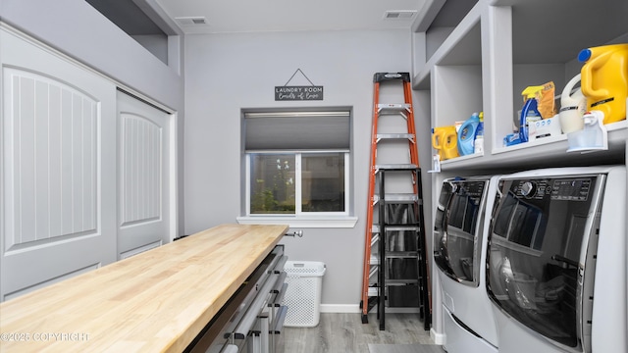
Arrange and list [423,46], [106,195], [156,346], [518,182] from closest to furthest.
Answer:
[156,346] < [518,182] < [106,195] < [423,46]

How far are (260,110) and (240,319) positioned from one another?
2.37m

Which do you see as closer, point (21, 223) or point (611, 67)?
point (611, 67)

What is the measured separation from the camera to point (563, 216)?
0.99 m

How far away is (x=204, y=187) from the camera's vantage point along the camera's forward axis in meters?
3.04

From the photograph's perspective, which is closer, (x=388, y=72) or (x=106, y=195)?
(x=106, y=195)

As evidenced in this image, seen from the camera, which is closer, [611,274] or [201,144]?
[611,274]

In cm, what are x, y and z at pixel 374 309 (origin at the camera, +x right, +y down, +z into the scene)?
(57, 126, 289)

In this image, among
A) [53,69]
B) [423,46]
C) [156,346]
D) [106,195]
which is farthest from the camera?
[423,46]

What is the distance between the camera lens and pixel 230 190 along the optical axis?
3.02 metres

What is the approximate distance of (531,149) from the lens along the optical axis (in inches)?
49.6

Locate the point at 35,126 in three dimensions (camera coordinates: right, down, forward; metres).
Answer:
(-1.35, -0.24, 1.48)

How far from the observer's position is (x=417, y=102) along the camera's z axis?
294cm

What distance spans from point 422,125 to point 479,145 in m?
1.24

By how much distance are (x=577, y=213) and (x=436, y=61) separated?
66.2 inches

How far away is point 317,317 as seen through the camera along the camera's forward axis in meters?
2.68

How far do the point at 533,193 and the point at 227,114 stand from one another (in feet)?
8.62

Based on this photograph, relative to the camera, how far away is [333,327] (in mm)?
2648

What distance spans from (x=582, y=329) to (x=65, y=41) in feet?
8.21

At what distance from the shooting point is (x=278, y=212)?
3.20m

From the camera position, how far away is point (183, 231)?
2.99 m

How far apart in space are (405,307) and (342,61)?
2380 millimetres

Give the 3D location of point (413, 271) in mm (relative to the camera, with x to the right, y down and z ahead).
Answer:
(886, 842, 2715)
